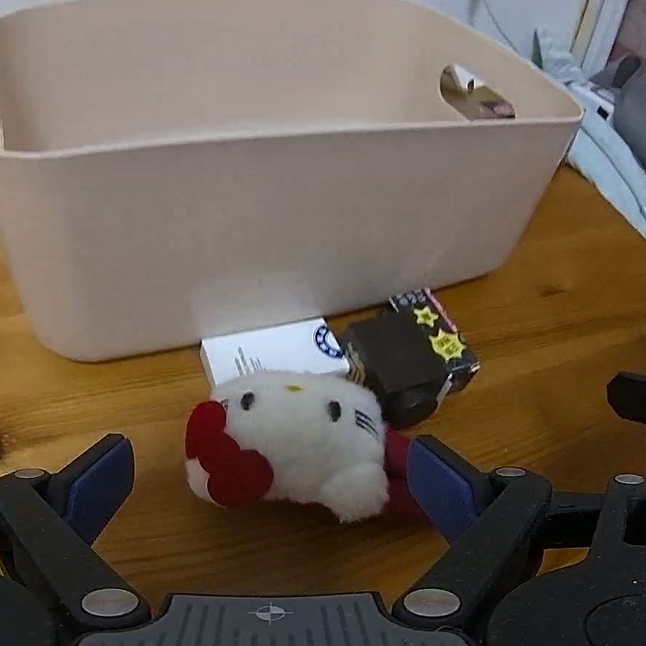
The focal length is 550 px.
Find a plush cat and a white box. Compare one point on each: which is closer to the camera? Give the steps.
Plush cat: at (296, 445), depth ≈ 17.5 cm
White box: at (267, 350), depth ≈ 24.3 cm
Depths: 17.5 < 24.3
Closer to the camera: plush cat
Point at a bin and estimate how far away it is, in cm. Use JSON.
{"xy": [267, 156], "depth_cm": 17.2}
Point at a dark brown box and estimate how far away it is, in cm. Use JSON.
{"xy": [395, 369], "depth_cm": 22.2}
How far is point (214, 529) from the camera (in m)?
0.198
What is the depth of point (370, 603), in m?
0.061
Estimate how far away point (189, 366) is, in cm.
24.8
